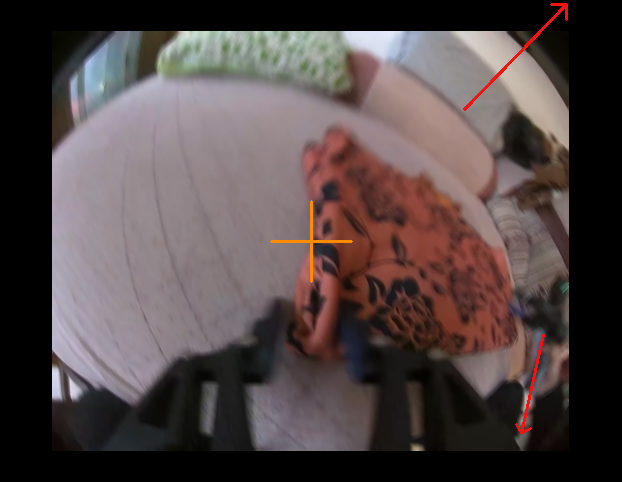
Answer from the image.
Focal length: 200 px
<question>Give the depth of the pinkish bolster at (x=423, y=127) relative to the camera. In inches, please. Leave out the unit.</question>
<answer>18.5</answer>
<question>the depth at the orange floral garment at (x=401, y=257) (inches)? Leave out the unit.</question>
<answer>5.7</answer>
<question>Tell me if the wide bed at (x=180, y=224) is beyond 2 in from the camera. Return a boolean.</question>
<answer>true</answer>
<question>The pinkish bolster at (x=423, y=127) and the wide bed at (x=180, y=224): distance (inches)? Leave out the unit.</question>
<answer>27.2</answer>
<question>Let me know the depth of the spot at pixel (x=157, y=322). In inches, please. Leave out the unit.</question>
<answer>3.3</answer>
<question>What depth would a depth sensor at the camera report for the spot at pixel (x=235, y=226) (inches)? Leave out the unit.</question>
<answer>5.1</answer>
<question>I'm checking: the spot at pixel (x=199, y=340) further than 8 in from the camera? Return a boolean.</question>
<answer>false</answer>
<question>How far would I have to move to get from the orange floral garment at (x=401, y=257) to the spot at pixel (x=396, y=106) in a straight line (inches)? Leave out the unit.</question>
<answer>22.4</answer>
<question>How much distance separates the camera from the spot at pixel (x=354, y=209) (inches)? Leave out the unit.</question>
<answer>5.4</answer>
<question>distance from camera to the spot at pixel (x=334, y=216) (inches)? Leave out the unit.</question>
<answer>4.5</answer>
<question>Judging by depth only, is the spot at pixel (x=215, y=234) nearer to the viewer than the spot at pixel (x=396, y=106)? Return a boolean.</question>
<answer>true</answer>
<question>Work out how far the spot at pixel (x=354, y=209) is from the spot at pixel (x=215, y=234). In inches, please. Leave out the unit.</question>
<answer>3.8</answer>
